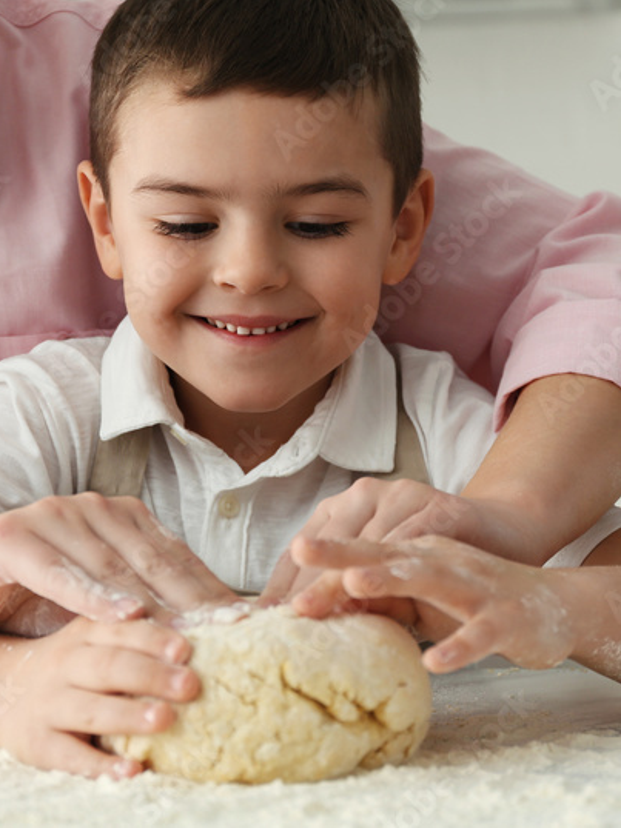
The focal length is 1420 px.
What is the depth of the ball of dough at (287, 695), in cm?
75.1
